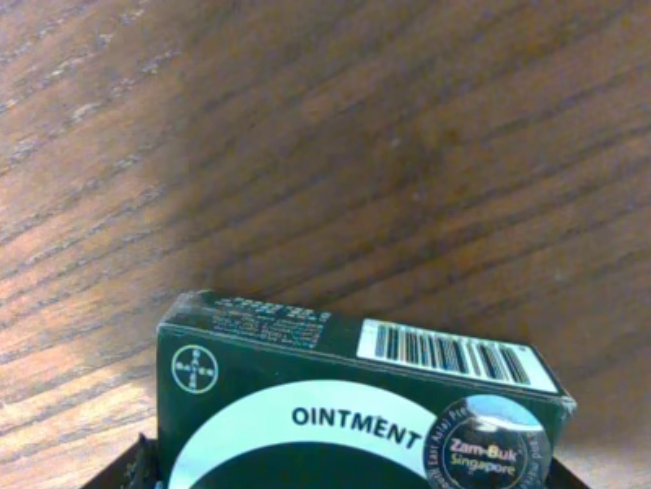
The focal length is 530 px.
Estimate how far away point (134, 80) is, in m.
0.096
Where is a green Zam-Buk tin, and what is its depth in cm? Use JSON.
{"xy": [357, 437], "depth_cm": 7.8}
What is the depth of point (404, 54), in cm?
8.9
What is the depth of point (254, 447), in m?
0.081
